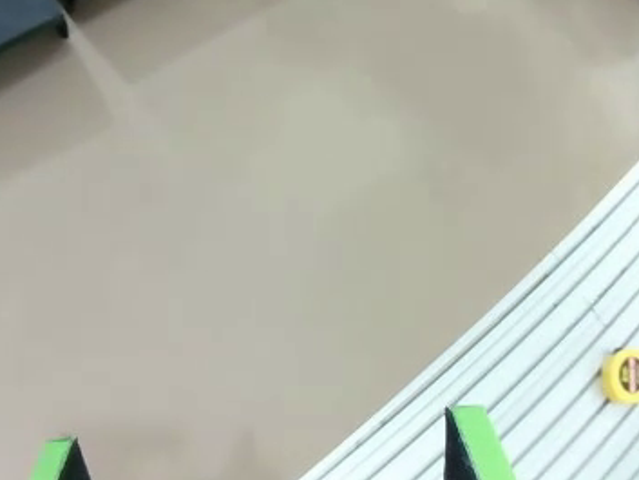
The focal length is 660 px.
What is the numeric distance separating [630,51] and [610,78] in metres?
0.054

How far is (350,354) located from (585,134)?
302mm

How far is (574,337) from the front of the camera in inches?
26.34

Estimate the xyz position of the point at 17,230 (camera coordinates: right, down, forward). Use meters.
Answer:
(-0.213, -0.007, 0.433)

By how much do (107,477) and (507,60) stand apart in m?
0.476

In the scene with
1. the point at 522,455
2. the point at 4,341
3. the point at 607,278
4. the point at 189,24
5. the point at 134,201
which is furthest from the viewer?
the point at 607,278

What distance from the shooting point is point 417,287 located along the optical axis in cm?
49.2

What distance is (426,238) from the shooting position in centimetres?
50.4

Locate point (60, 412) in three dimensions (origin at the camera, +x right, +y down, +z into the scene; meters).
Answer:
(-0.173, 0.117, 0.410)

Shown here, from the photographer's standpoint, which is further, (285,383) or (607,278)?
(607,278)

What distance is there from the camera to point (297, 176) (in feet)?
1.615

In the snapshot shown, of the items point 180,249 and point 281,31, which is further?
point 281,31

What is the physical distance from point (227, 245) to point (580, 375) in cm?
42.1

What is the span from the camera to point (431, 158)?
52.2 cm

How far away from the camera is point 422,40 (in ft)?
1.804

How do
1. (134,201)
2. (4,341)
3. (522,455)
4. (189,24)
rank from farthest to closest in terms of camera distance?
(522,455)
(189,24)
(134,201)
(4,341)

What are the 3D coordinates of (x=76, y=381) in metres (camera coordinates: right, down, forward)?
(-0.163, 0.096, 0.418)

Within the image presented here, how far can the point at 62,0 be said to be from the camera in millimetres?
475

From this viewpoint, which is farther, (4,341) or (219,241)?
(219,241)

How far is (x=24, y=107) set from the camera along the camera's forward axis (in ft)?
1.495

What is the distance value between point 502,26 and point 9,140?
438mm

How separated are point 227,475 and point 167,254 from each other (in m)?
0.160

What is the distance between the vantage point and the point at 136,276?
1.463 ft
